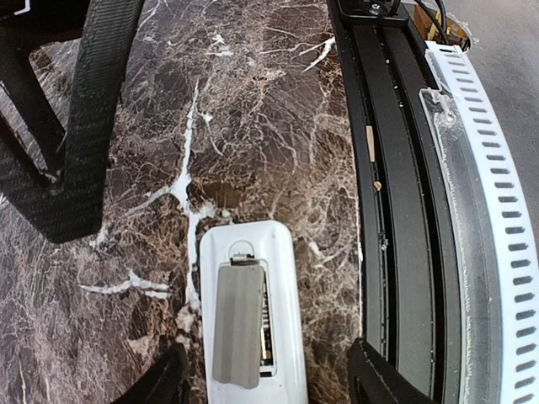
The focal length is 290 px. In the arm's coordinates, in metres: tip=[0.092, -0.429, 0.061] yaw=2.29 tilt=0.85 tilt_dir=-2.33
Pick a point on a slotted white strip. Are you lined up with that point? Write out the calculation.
Slotted white strip: pixel (508, 210)
Spot straight below the gripper: (275, 349)
Gap right in the image ≈ 0.155 m
Gap up in the image ≈ 0.065 m
Image right, in the arm's axes = (cos(yaw), sin(yaw)) = (cos(2.29), sin(2.29)) = (-0.659, 0.752)
Image up, in the arm's axes = (-sin(yaw), cos(yaw)) = (-0.752, -0.659)
Move = gap right * image right + gap up * image up = 0.155 * (-0.659, 0.752) + 0.065 * (-0.752, -0.659) = (-0.151, 0.074) m
Goal = tip + move = (0.092, -0.429) + (-0.151, 0.074) = (-0.059, -0.355) m
Distance to move = sqrt((-0.151)^2 + 0.074^2) = 0.168 m
Lined up (within 0.02 m)? 0.168 >= 0.02, so no
